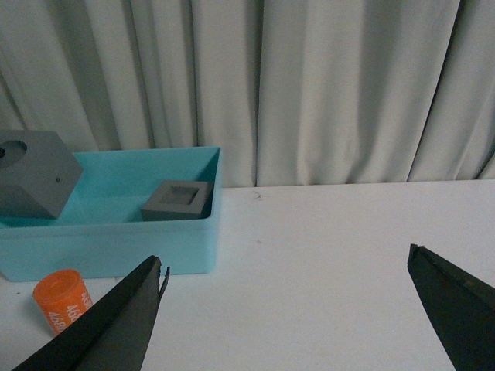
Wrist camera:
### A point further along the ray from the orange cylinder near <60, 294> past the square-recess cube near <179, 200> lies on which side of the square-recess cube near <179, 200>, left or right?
right

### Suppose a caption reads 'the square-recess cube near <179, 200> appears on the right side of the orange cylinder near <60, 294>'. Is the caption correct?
yes

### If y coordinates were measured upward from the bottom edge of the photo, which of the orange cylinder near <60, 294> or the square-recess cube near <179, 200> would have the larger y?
the square-recess cube

